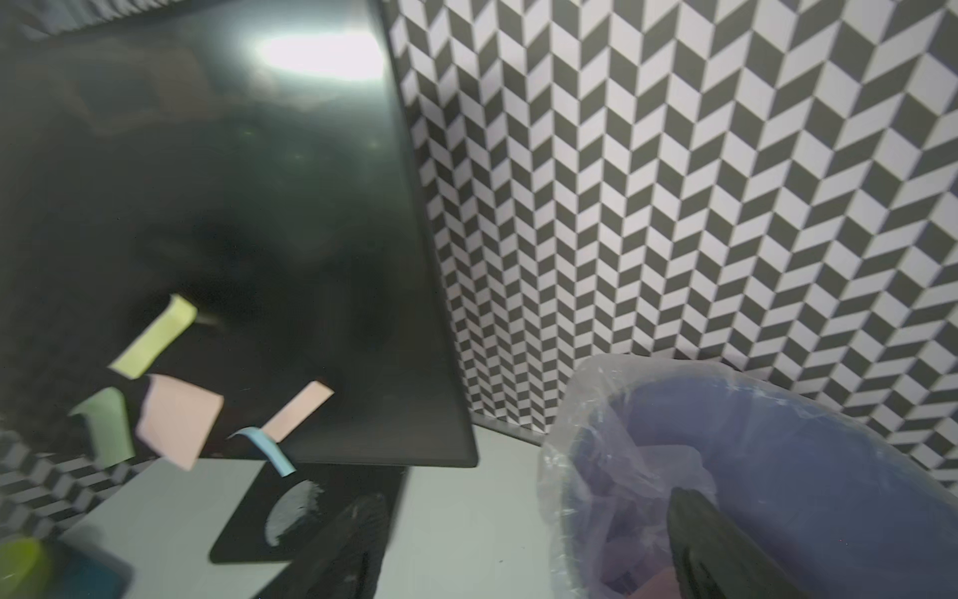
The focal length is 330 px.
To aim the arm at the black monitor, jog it 0.207 m to the left and 0.067 m up.
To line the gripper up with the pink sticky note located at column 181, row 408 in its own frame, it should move 0.329 m to the left and 0.145 m down.
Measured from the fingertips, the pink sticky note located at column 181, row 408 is 0.411 m away.
